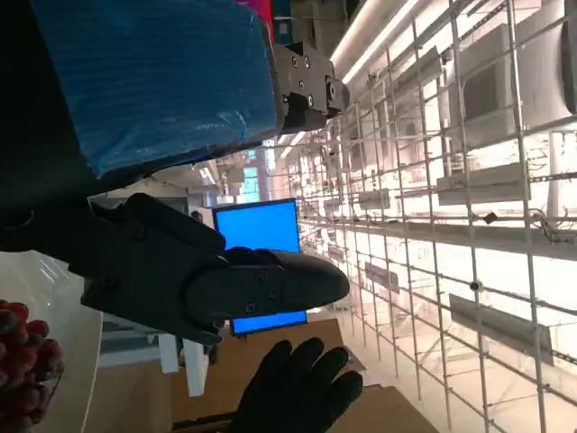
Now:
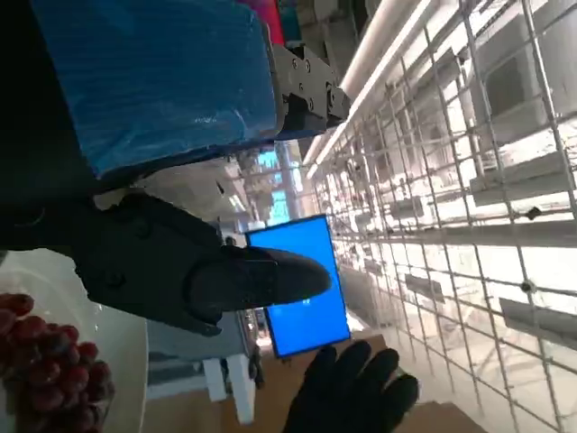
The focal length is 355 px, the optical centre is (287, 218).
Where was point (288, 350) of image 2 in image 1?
[245, 329]
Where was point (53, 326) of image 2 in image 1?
[1, 303]
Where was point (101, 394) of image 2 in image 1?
[49, 374]
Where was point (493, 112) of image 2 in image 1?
[467, 116]
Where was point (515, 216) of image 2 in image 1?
[473, 218]
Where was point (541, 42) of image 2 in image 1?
[519, 54]
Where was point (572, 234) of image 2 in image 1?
[522, 241]
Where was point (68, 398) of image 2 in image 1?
[12, 378]
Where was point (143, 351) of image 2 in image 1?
[97, 328]
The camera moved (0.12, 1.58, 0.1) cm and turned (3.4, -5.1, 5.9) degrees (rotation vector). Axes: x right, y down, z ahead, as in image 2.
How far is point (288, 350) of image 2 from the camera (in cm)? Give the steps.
Same point in image 1: (245, 329)
Lens distortion: small
With the camera's turn undone = (245, 329) rotated by (-3.4, 5.1, -5.9) degrees = (289, 354)
Parallax in y = 354 - 350 = 4 px, too small to triangulate
Depth by eye ≈ 149.5 cm
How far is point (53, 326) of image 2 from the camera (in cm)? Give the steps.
Same point in image 1: (1, 303)
Lens distortion: small
With the camera's turn undone = (1, 303) rotated by (-3.4, 5.1, -5.9) degrees = (56, 346)
Parallax in y = 346 - 326 = 20 px
Pixels from centre = 346 - 218 = 128 px
Depth = (focal length × move down - pixels from centre × move ahead) / parallax = (355 × 1.58 - 128 × 0.1) / 20 = (560.9 - 12.8) / 20 = 548.1 / 20 = 27.4 cm
